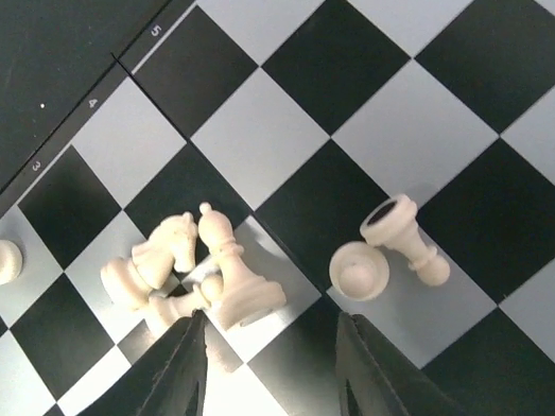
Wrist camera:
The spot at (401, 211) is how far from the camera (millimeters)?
Somewhere near 103mm.

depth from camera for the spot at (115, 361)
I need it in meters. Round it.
Depth: 0.14m.

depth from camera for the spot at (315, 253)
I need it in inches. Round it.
That's 5in.

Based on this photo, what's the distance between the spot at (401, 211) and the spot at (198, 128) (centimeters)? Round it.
roughly 7cm

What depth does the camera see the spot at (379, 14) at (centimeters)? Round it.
12cm.

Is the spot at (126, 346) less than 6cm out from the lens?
Nope

